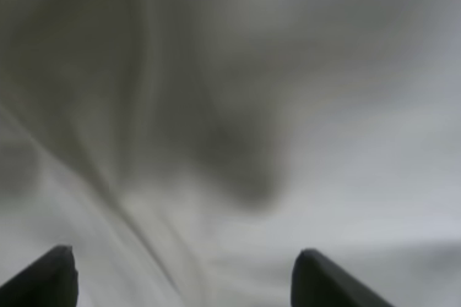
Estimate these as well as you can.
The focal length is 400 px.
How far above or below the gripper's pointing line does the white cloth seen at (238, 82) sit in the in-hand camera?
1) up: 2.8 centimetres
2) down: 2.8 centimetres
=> 1
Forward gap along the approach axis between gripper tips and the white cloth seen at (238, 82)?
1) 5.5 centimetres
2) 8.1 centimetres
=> 1
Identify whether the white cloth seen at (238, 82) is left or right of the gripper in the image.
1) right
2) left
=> 1
